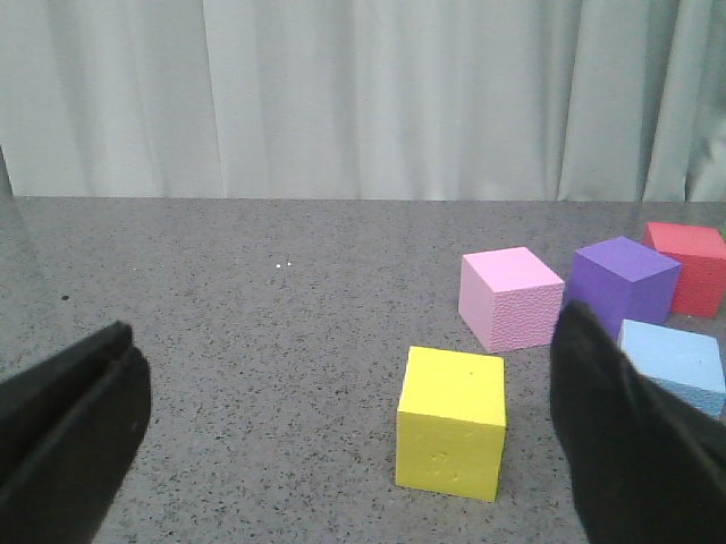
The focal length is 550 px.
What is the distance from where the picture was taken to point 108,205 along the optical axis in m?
0.74

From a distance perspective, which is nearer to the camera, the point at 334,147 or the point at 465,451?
the point at 465,451

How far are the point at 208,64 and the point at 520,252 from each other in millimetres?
449

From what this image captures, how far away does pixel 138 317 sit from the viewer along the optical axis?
1.683ft

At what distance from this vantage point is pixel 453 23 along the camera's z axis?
654 millimetres

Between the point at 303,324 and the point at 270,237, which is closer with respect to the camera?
the point at 303,324

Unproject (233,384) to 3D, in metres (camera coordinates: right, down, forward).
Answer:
(-0.101, 0.107, 0.431)

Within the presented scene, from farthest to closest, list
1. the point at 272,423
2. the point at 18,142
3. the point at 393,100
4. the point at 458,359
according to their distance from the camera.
the point at 18,142 > the point at 393,100 > the point at 272,423 > the point at 458,359

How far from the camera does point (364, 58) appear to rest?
0.68 metres

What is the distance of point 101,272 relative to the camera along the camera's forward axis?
23.16 inches

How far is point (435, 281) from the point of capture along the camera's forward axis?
56.0 centimetres

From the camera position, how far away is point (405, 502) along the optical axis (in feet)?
1.10

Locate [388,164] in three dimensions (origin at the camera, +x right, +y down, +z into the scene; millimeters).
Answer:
(32, -109, 736)

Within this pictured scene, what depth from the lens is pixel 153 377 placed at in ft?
1.44

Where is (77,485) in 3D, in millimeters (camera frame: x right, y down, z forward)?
(-38, 32, 75)

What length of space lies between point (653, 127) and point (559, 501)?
1.730ft

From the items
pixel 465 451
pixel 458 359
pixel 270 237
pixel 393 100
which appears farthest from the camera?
pixel 393 100

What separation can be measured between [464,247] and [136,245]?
37.5 centimetres

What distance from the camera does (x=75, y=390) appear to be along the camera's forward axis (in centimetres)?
7.5

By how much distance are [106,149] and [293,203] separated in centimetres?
25.9

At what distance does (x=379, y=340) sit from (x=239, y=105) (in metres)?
0.39

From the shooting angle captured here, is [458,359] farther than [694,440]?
Yes

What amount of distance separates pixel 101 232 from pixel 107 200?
0.364ft
